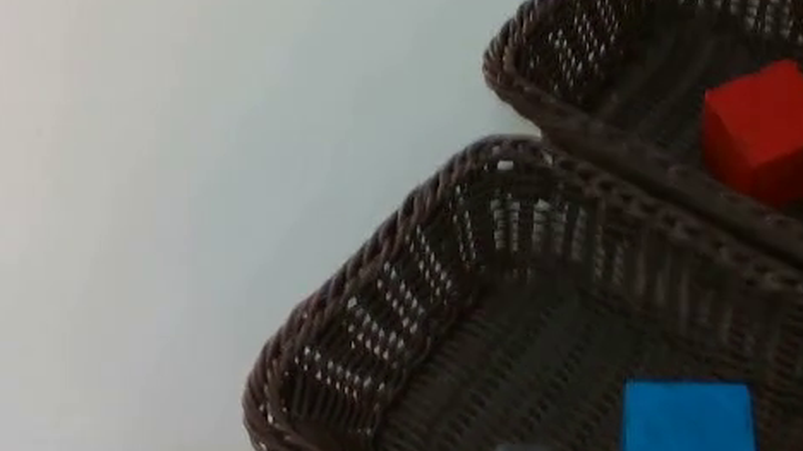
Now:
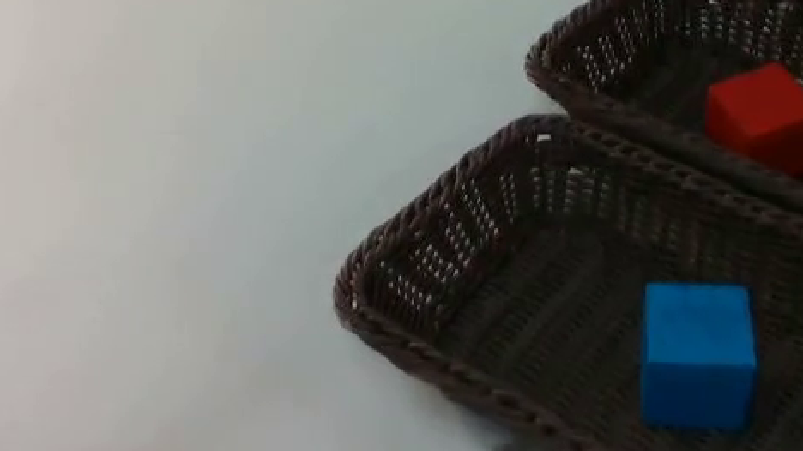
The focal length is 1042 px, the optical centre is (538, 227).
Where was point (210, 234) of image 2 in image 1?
[111, 278]
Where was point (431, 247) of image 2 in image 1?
[369, 319]
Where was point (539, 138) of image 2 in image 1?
[500, 165]
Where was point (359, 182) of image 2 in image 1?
[290, 203]
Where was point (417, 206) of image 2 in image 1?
[350, 270]
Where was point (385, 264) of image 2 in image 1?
[310, 351]
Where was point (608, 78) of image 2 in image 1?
[585, 65]
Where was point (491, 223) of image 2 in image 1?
[443, 276]
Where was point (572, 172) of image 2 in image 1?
[540, 205]
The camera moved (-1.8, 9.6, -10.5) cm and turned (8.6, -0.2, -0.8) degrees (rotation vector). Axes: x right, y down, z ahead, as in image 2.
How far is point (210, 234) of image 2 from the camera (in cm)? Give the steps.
Match in image 1: (111, 278)
Lens distortion: small
Corrected for the turn = (111, 278) rotated by (-8.6, 0.2, 0.8) degrees = (106, 431)
Disparity in y = 431 - 234 = 197 px
Pixels from centre = 431 - 227 = 204 px
Depth = (focal length × move down - pixels from centre × move ahead) / disparity = (1042 × 9.6 - 204 × (-10.5)) / 197 = (10003.2 - (-2142)) / 197 = 12145.2 / 197 = 61.7 cm
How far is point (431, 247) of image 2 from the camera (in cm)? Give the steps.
Match in image 1: (369, 319)
Lens distortion: small
Corrected for the turn = (369, 319) rotated by (-8.6, 0.2, 0.8) degrees = (366, 477)
Disparity in y = 477 - 247 = 230 px
Pixels from centre = 477 - 227 = 250 px
Depth = (focal length × move down - pixels from centre × move ahead) / disparity = (1042 × 9.6 - 250 × (-10.5)) / 230 = (10003.2 - (-2625)) / 230 = 12628.2 / 230 = 54.9 cm
